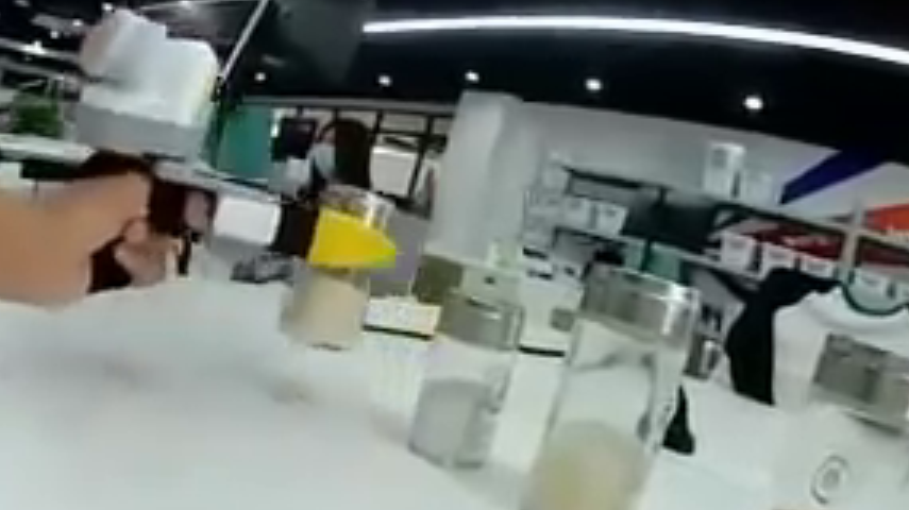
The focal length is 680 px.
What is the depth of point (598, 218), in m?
5.602
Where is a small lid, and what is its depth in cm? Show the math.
Location: (652, 307)
Edges: (584, 286), (693, 322)
Span in pixels = √((693 - 584)² + (322 - 286)²) = 115 px
Physical span ≈ 5.0 cm
Distance = focal length · physical span / span in pixels = 680 · 5.0 / 115 = 29.6 cm
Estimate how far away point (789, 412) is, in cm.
106.8
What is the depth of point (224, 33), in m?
0.734
